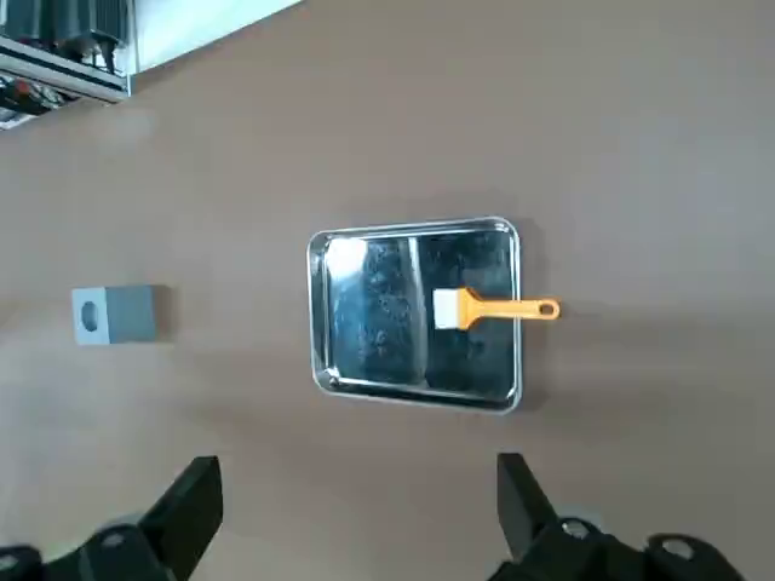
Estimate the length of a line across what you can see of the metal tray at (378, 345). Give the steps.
True span ≈ 20.4 cm
Edge pixels: (412, 225), (416, 402)
Span in pixels = sqrt((416 - 412)^2 + (402 - 225)^2) = 177 px
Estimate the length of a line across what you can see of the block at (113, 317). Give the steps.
True span ≈ 8.6 cm
Edge pixels: (111, 287), (116, 342)
Span in pixels = sqrt((116 - 111)^2 + (342 - 287)^2) = 55 px
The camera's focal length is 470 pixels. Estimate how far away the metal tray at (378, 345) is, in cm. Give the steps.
Depth = focal length * true span / span in pixels = 470 * 20.4 / 177 = 54.2 cm
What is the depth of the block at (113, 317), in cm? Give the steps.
Depth = focal length * true span / span in pixels = 470 * 8.6 / 55 = 73.5 cm
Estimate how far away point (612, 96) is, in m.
0.431
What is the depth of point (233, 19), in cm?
65.9
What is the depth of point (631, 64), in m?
0.422
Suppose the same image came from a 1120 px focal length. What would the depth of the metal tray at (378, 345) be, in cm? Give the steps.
Depth = focal length * true span / span in pixels = 1120 * 20.4 / 177 = 129.1 cm
